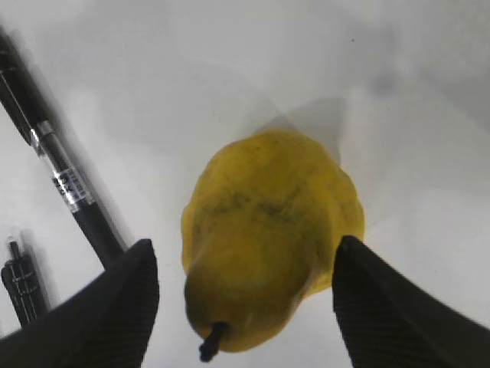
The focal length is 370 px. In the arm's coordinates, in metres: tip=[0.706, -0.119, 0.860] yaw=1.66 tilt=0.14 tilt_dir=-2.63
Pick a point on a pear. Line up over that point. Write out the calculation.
Pear: pixel (272, 231)
Going straight down, the gripper lands at: (242, 248)
Gap right in the picture ~ 0.010 m
Gap up in the picture ~ 0.009 m
Picture right, in the arm's axes = (cos(yaw), sin(yaw)) = (cos(1.66), sin(1.66)) = (-0.089, 0.996)
Picture up, in the arm's axes = (-sin(yaw), cos(yaw)) = (-0.996, -0.089)
Move = gap right * picture right + gap up * picture up = 0.010 * (-0.089, 0.996) + 0.009 * (-0.996, -0.089) = (-0.010, 0.009) m
Goal = tip + move = (0.706, -0.119) + (-0.010, 0.009) = (0.696, -0.110) m
Distance to move = sqrt((-0.010)**2 + 0.009**2) = 0.013 m
Lined up before moving (within 0.02 m)? 0.013 < 0.02, so yes
